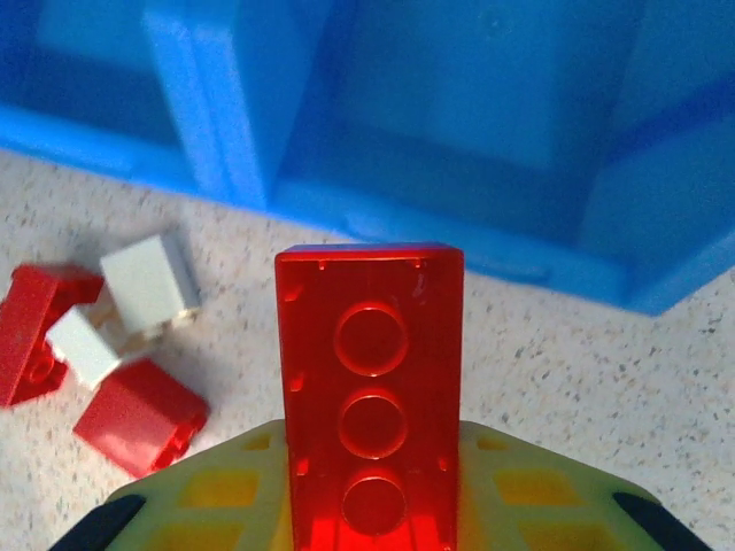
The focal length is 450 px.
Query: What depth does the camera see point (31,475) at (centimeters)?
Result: Roughly 22.9 centimeters.
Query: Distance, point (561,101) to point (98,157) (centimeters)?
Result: My estimate is 19.5 centimeters.
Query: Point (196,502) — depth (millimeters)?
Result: The camera is 67 millimeters from point (196,502).
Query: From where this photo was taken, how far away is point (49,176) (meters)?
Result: It's 0.224 meters away.
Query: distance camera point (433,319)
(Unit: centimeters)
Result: The depth is 7.9 centimeters.
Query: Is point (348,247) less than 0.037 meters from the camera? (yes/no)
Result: no
